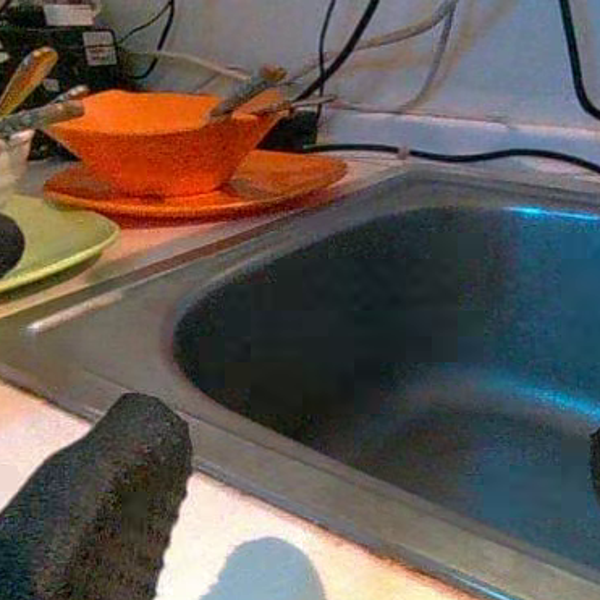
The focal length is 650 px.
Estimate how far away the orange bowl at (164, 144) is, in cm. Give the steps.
True size ≈ 12.7 cm
Edge pixels: (56, 139), (250, 148)
Size in the image = √((250 - 56)² + (148 - 139)²) = 194 px
Distance from the camera = focal length × true size / size in the image = 650 × 12.7 / 194 = 42.6 cm
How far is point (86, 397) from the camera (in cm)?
22.7
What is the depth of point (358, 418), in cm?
48.0
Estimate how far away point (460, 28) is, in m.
0.531
